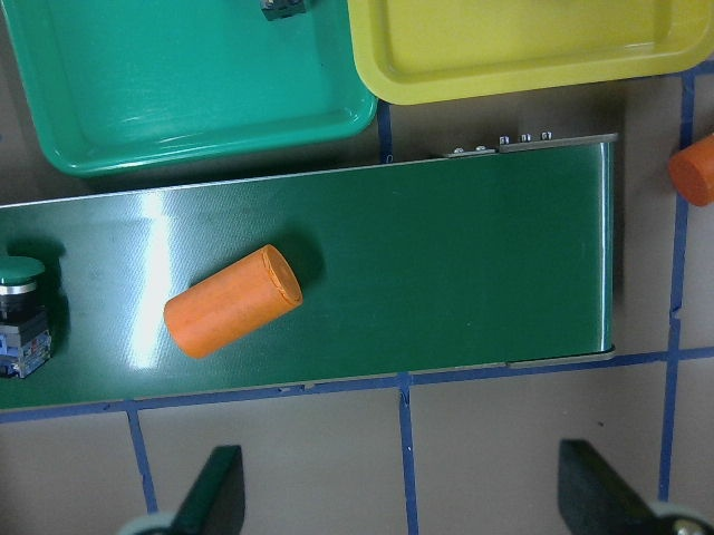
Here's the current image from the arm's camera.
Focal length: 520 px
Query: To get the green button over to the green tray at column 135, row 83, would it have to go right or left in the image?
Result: Right.
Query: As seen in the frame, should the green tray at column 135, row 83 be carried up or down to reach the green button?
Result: Down.
